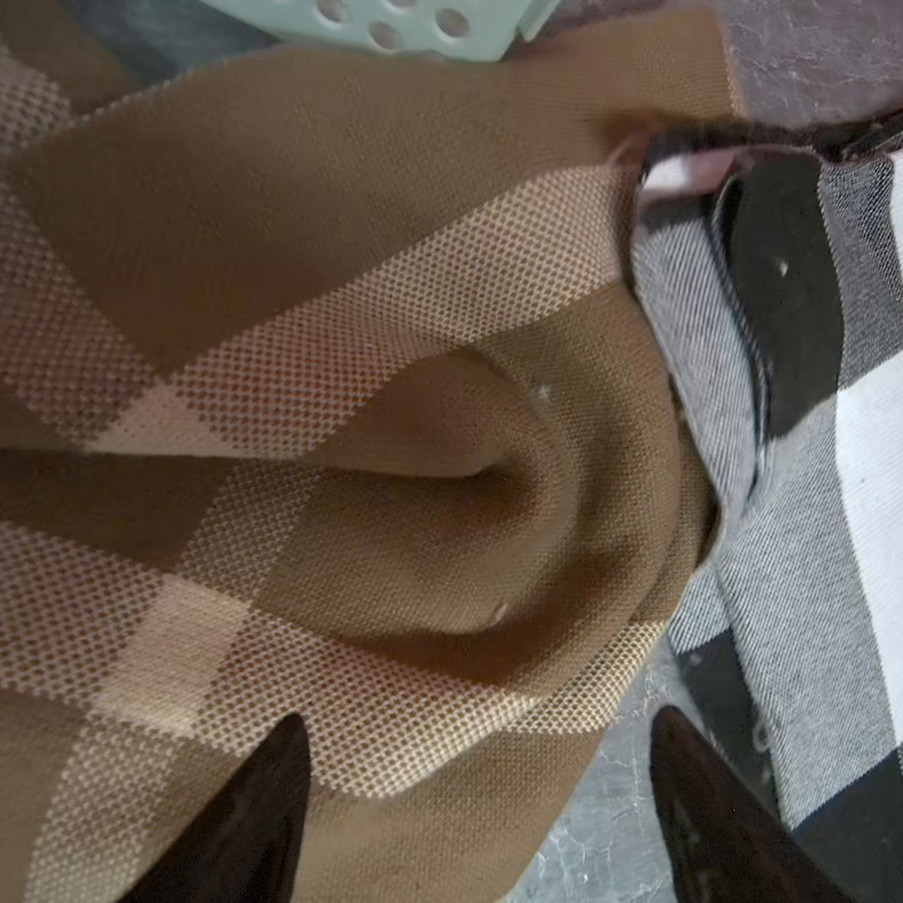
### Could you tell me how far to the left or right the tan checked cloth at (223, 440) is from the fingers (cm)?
Left by 6.1 cm.

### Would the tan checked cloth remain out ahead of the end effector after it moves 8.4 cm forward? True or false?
False.

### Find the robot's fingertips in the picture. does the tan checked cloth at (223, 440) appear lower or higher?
Higher.

